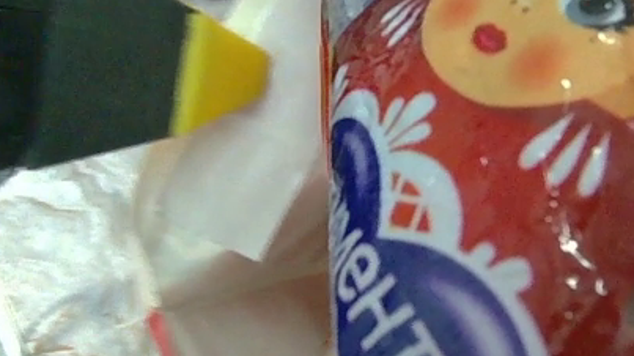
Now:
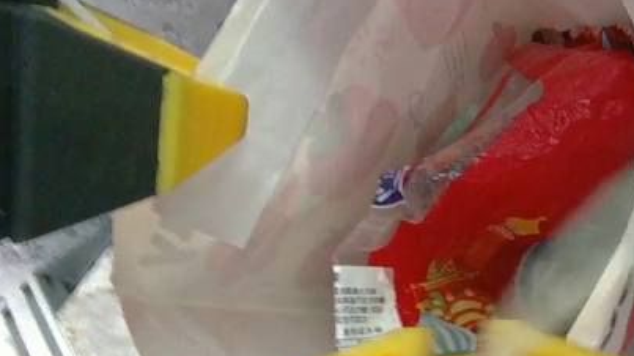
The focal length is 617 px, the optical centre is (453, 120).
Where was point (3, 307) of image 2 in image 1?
out of view
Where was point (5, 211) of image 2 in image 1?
moved
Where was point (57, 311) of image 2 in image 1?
out of view
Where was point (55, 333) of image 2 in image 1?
out of view
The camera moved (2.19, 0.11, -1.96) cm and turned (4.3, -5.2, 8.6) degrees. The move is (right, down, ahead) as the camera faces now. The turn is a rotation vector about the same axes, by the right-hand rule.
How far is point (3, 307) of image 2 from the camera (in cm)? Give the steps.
In image 1: out of view, so can't triangulate
Depth by eye ~ 61.2 cm
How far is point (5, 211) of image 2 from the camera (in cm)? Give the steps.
In image 1: it moved, so can't triangulate
Depth by eye ~ 15.8 cm
